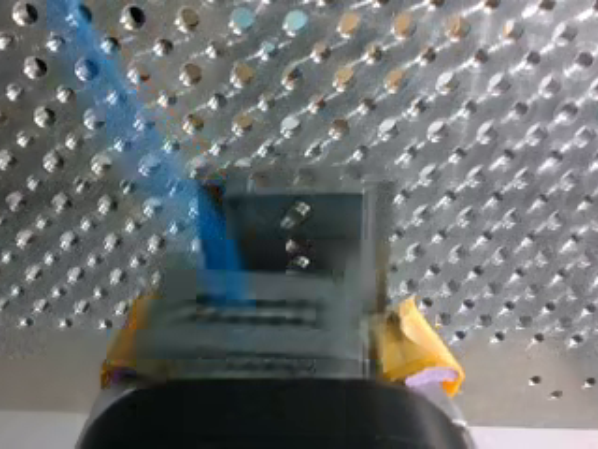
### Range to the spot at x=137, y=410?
Roughly 8.6 cm from the viewpoint.

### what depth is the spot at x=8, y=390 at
Depth: 30.5 cm.

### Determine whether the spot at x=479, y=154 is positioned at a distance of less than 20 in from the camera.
yes

